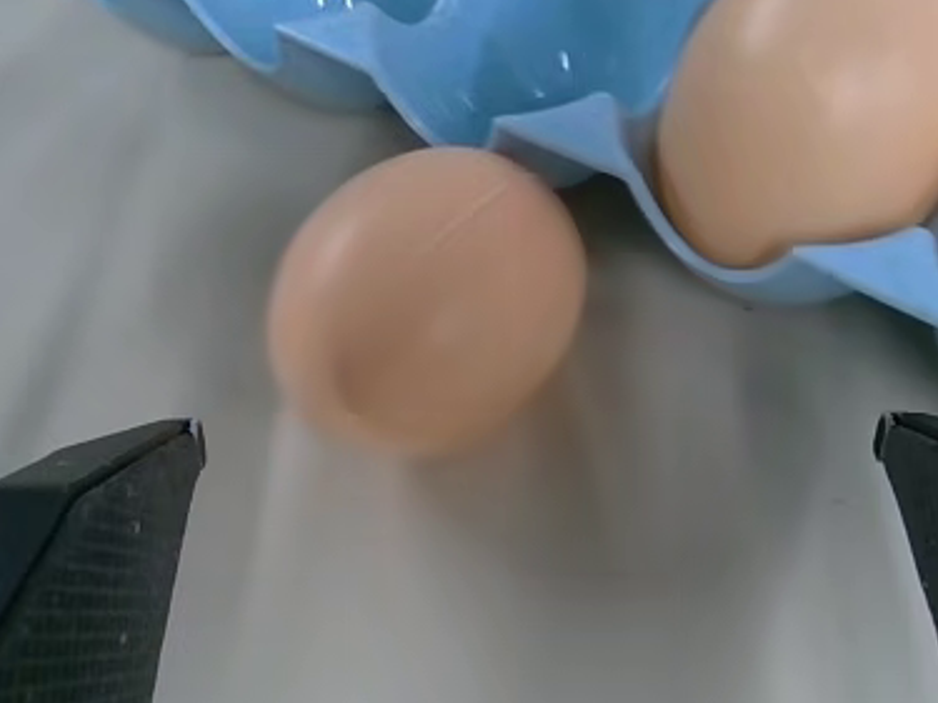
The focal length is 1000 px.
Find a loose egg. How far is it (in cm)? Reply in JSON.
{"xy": [431, 298], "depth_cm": 13.7}
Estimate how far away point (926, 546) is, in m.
0.096
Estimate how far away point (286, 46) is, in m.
0.169
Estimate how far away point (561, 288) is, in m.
0.147
